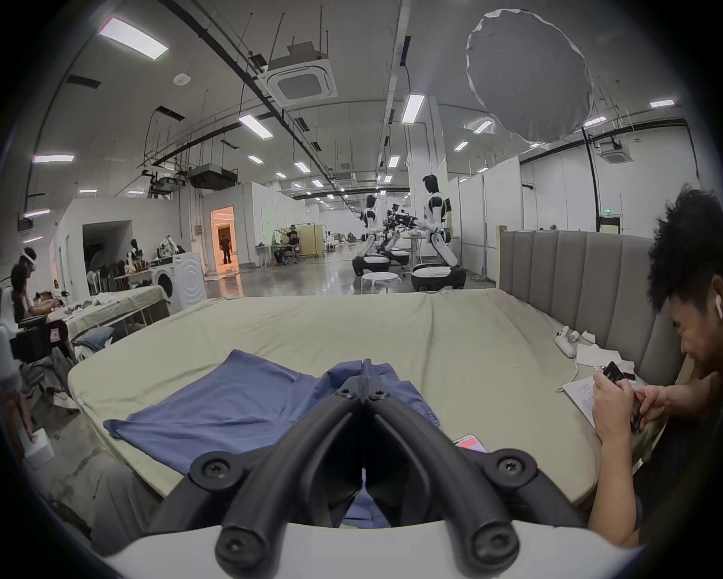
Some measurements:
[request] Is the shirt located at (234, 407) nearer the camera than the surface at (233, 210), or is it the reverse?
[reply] The shirt located at (234, 407).
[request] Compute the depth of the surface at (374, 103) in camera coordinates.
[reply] Approximately 5.10 m.
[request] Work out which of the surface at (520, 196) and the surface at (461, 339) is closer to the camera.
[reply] The surface at (461, 339).
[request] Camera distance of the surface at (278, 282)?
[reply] Approximately 4.49 m.
